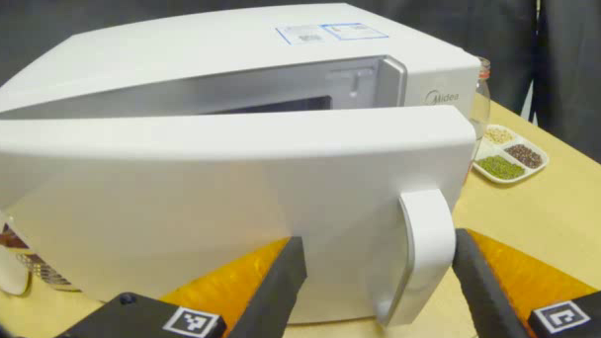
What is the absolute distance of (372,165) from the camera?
5.07 inches

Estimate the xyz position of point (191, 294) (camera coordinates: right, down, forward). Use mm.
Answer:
(-43, 54, 105)

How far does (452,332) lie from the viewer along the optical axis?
0.261 metres

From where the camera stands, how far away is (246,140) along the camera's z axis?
12.4cm

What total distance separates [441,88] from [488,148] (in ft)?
1.217

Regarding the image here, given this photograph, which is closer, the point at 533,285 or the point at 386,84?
the point at 533,285

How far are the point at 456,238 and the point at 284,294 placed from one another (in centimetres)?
8.1

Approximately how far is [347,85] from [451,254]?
0.469 feet

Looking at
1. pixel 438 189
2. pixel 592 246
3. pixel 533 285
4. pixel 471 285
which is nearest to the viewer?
pixel 533 285

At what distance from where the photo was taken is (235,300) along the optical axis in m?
0.103

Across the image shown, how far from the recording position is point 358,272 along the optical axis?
183mm

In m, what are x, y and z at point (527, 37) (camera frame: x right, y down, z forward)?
(0.721, -0.463, 0.736)

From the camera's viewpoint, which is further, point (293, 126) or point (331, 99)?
point (331, 99)

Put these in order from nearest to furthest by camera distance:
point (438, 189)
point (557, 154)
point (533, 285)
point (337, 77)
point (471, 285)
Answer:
1. point (533, 285)
2. point (471, 285)
3. point (438, 189)
4. point (337, 77)
5. point (557, 154)

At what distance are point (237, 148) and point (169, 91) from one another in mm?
87

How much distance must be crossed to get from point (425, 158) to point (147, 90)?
0.160 metres

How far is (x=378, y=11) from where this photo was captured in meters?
0.664

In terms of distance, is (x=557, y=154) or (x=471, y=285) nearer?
(x=471, y=285)

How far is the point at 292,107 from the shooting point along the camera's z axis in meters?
0.209

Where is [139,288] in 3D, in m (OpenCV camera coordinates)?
(-0.122, 0.104, 0.197)

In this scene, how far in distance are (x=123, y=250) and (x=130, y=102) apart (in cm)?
10.1

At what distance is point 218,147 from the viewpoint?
0.405 ft

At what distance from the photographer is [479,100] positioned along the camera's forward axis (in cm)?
30.6
